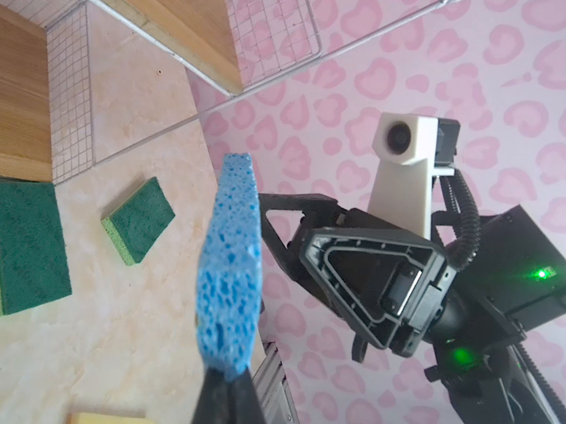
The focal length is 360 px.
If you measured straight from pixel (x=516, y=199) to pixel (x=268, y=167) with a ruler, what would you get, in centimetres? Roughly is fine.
44 centimetres
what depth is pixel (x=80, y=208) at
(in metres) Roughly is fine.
0.40 metres
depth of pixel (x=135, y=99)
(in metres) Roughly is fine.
0.55 metres
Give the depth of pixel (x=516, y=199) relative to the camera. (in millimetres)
671 millimetres
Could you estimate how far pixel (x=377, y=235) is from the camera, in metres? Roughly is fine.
0.22 metres
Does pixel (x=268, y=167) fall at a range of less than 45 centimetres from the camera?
no
